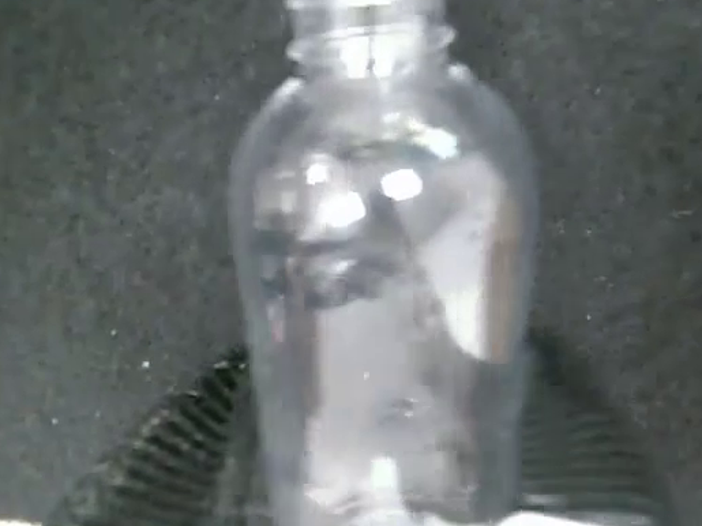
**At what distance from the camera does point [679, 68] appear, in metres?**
0.095 m.

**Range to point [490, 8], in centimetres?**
9.2 cm.

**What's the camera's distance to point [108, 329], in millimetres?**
118 mm.

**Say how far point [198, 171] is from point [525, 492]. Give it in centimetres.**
7.1 cm.

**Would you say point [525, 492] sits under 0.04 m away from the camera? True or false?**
False.

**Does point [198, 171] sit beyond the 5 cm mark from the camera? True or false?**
True.

